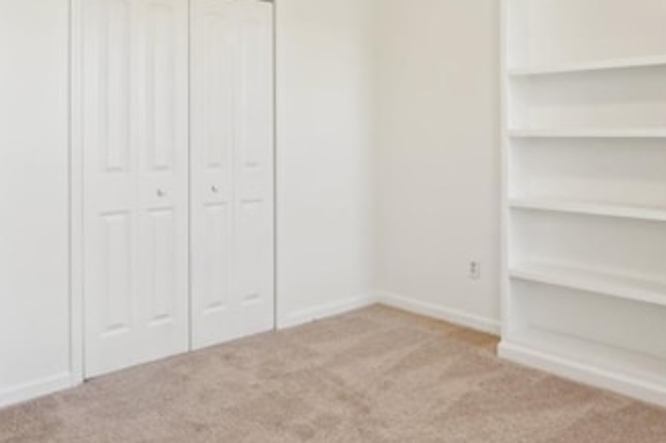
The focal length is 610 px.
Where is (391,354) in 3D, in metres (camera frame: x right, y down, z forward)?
(0.30, 0.70, 3.50)

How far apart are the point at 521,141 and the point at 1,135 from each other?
2.71 metres

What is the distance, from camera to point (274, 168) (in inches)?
147

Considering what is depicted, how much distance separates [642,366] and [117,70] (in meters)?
2.92

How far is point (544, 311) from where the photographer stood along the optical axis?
3663mm

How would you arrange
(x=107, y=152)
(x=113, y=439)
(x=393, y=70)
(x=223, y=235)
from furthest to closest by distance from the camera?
(x=393, y=70) > (x=223, y=235) > (x=107, y=152) > (x=113, y=439)

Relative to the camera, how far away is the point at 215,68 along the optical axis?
132 inches

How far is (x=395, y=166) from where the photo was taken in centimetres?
430

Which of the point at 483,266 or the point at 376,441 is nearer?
the point at 376,441

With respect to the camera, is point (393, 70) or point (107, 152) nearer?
point (107, 152)

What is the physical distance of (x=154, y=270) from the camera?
321 cm

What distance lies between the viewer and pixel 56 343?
284cm

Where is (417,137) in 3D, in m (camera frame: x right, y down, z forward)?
(0.56, -0.58, 4.14)

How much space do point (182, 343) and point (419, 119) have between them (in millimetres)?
2081

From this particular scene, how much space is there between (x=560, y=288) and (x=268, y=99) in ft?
6.48

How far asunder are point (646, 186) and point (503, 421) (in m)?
1.39

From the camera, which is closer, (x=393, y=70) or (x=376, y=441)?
(x=376, y=441)

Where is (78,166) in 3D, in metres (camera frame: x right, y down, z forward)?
(-1.22, -0.27, 2.80)

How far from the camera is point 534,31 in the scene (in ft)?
11.5

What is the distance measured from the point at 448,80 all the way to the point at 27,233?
264 cm

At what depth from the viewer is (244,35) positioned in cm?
347

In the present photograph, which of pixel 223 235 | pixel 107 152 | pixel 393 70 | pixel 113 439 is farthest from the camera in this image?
pixel 393 70

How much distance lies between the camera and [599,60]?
3197 millimetres
